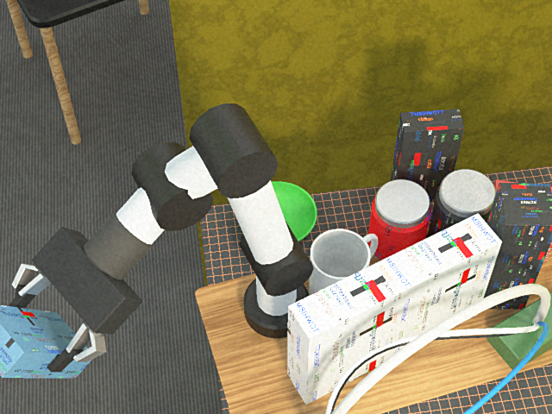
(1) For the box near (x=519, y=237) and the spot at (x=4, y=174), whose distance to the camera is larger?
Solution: The spot at (x=4, y=174)
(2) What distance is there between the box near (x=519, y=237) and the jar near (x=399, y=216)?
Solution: Approximately 0.19 m
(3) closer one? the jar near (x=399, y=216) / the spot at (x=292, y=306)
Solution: The spot at (x=292, y=306)
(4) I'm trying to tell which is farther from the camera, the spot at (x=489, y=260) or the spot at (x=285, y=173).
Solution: The spot at (x=285, y=173)
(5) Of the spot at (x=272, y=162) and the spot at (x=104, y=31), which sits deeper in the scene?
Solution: The spot at (x=104, y=31)
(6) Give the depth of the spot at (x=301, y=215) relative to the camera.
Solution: Approximately 1.52 m
